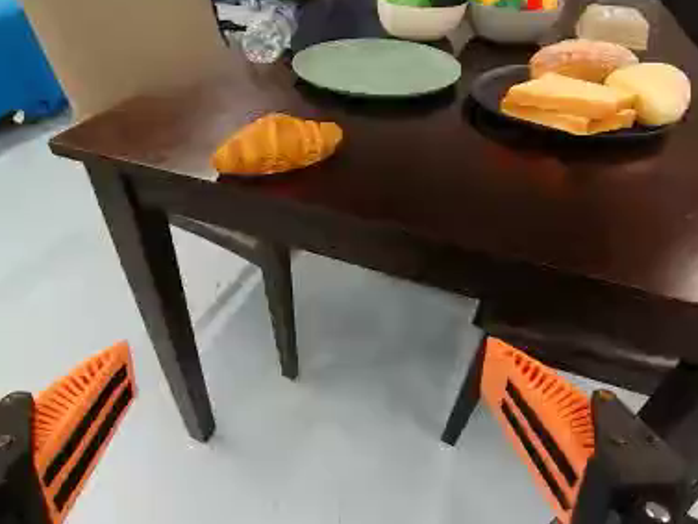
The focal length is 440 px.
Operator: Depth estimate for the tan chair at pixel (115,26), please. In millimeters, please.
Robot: 940 millimeters
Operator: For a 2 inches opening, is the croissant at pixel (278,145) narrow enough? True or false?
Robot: False
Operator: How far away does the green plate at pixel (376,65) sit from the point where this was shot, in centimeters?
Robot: 70.6 centimeters
